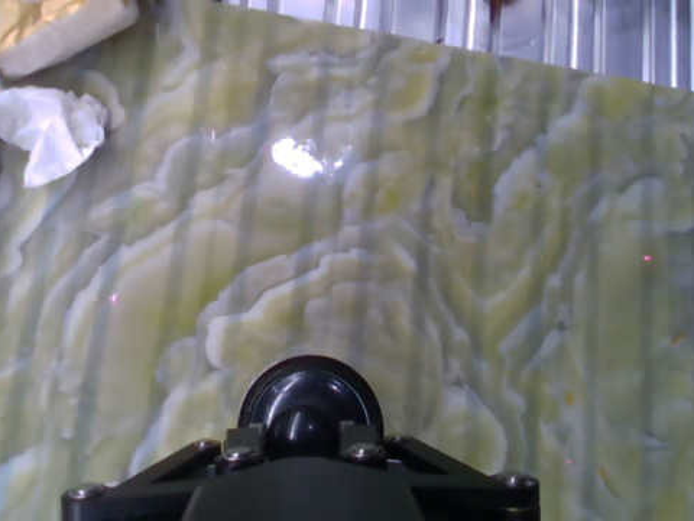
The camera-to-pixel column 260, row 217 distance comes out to 42.2 cm.
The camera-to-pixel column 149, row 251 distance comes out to 40.5 cm.
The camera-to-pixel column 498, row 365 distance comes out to 43.5 cm.
